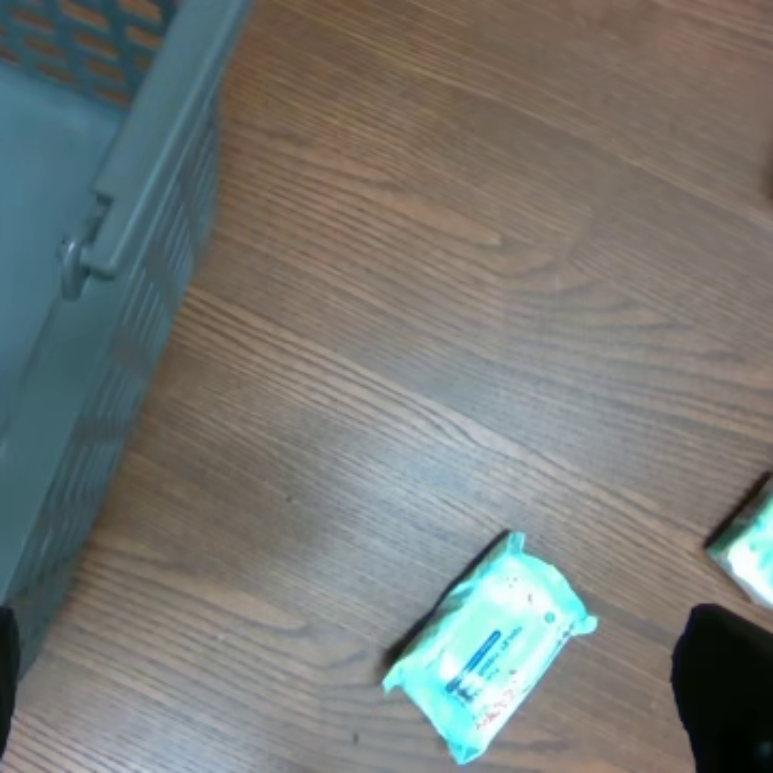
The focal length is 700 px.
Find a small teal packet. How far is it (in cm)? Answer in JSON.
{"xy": [473, 664], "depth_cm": 41.8}
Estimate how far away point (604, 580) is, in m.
0.453
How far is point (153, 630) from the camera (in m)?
0.431
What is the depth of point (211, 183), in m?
0.377
